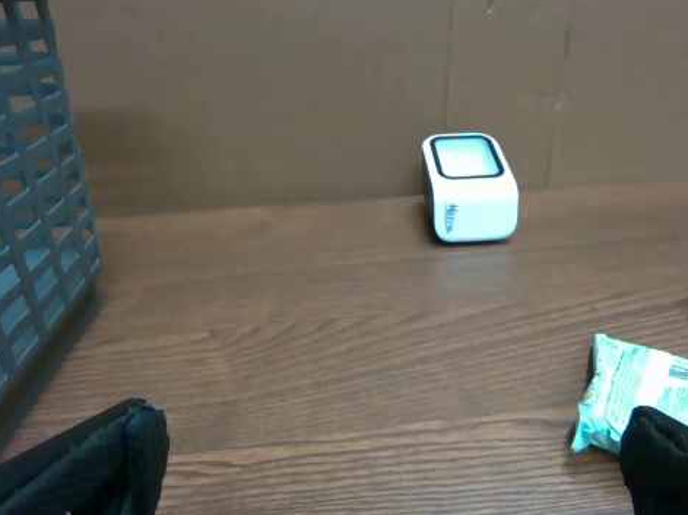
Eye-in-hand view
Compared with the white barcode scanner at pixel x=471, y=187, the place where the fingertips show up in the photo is lower.
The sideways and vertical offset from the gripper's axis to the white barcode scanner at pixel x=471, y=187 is 0.083 meters right and 0.076 meters down.
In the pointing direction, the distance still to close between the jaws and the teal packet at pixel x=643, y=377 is 0.166 meters.
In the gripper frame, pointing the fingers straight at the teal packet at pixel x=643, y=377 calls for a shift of 0.162 meters right and 0.127 meters down.
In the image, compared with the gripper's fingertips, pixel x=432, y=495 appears lower.
